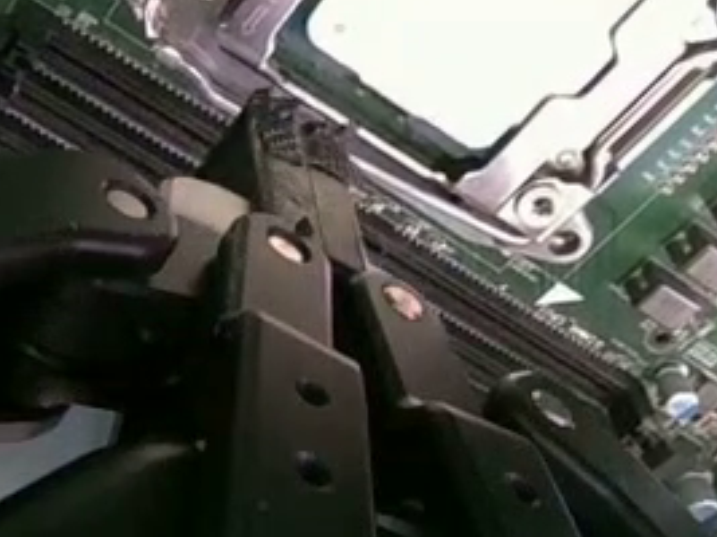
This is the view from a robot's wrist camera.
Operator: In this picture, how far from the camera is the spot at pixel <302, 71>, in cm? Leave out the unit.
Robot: 17.4
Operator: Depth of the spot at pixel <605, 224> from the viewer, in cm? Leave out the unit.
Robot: 19.8
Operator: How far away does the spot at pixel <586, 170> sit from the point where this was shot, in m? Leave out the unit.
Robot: 0.187
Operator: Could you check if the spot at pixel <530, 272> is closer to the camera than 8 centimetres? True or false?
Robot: false
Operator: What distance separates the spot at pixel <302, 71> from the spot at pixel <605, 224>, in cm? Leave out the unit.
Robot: 6.3
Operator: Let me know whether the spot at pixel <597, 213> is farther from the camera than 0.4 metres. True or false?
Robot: false
